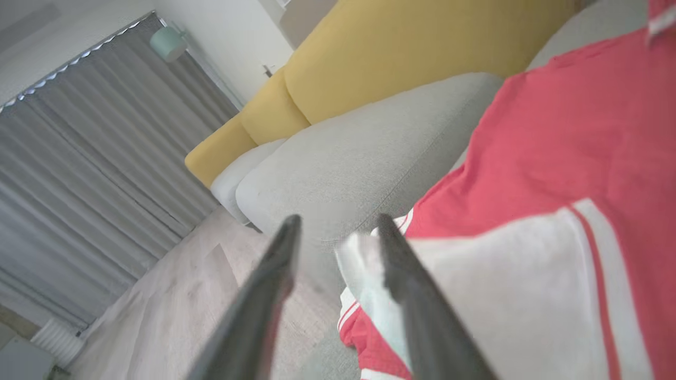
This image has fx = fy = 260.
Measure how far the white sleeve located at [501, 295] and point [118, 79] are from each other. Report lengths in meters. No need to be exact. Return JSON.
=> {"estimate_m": 3.67}
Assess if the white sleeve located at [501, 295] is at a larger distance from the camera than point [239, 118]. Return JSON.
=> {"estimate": false}
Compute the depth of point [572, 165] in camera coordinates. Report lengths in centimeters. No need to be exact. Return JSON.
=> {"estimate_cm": 19}
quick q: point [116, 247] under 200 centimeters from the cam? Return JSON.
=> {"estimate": false}
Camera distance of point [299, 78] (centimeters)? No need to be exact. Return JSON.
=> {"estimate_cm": 121}
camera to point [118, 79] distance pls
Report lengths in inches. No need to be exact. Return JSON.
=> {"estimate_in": 102}
